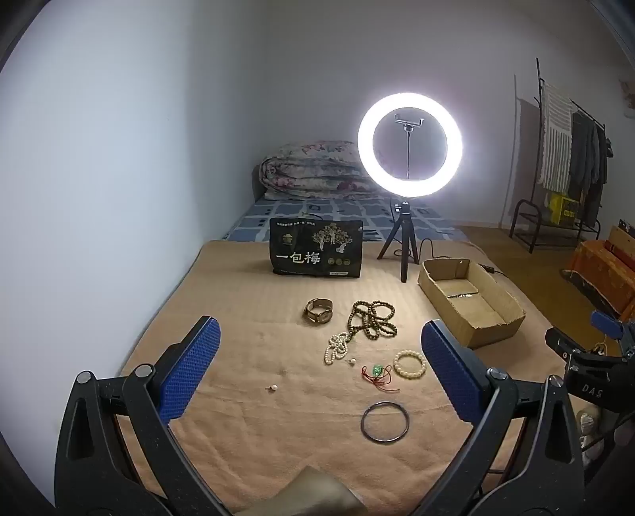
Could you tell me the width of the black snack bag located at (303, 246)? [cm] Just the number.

14.2

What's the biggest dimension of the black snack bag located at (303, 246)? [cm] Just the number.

23.2

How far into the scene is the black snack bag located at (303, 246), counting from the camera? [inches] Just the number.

24.1

